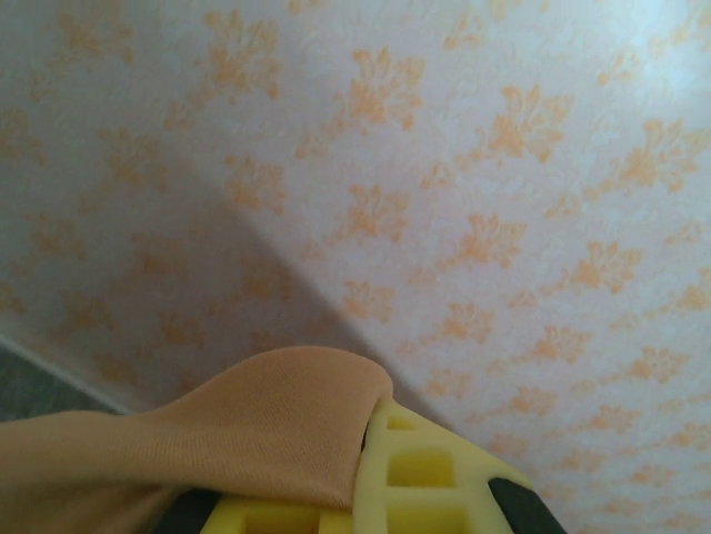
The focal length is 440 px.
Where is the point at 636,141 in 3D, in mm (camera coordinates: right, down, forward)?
(187, -83, 283)

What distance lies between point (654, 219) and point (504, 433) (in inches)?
11.95

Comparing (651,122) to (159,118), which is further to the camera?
(159,118)

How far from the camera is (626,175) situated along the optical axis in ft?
0.976

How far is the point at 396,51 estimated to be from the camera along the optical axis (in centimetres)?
26.4

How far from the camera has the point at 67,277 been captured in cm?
41.4

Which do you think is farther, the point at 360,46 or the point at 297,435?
the point at 360,46

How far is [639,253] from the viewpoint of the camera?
336mm

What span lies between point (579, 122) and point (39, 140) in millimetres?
385

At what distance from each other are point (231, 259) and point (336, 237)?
97 millimetres

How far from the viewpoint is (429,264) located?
36.5 cm

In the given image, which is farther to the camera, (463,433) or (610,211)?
(463,433)

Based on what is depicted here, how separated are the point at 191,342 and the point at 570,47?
41.5cm

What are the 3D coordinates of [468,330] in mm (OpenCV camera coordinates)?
(111, 59, 410)

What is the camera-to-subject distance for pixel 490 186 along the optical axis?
314 millimetres

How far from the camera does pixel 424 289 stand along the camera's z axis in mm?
383

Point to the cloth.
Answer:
[223,435]

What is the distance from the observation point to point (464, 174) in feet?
1.017
